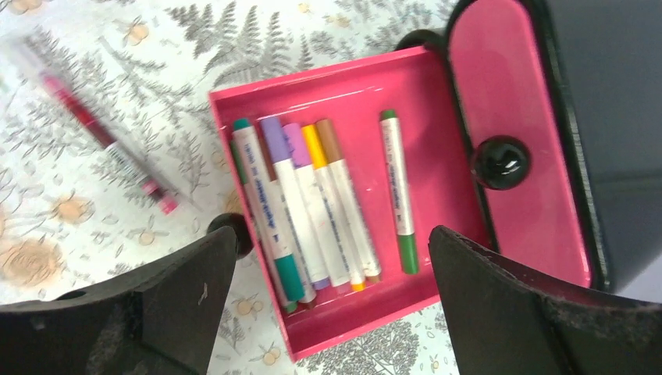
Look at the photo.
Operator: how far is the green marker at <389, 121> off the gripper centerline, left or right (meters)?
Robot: Close to 0.041 m to the right.
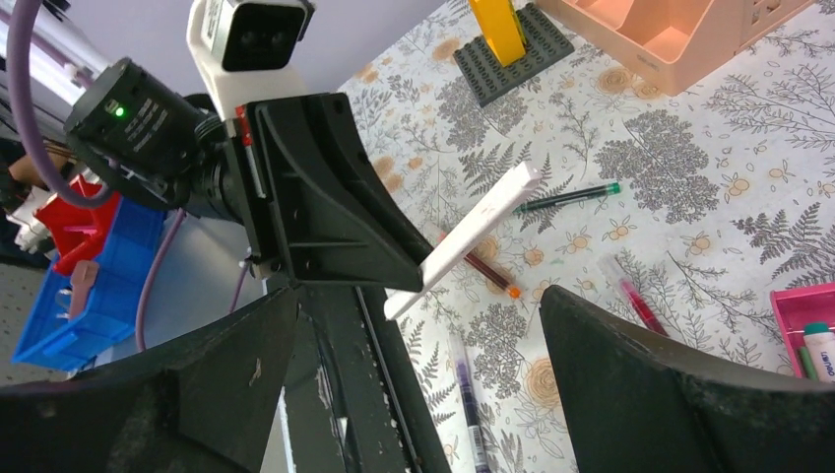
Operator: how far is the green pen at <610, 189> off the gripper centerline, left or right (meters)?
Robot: Close to 0.175 m to the right.
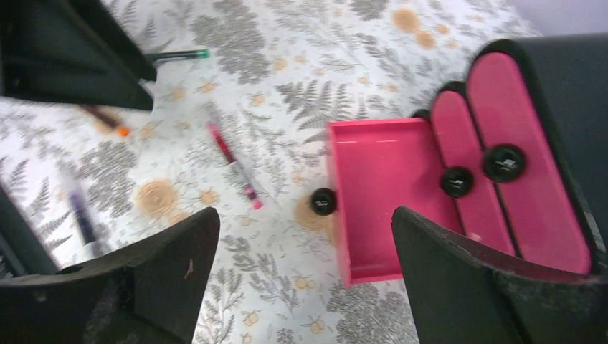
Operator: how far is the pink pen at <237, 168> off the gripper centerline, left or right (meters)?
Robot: Close to 0.076 m to the left.
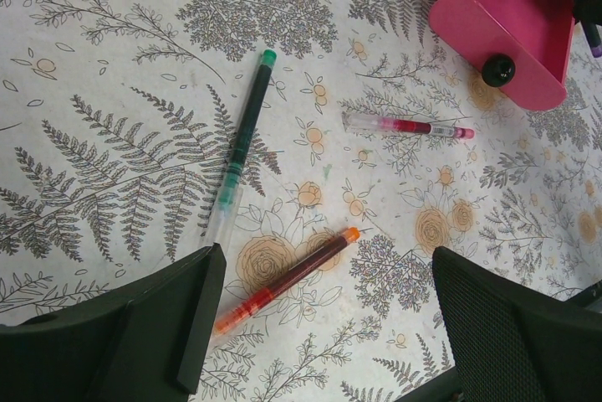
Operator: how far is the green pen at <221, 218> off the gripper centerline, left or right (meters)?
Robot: Close to 0.061 m to the left.
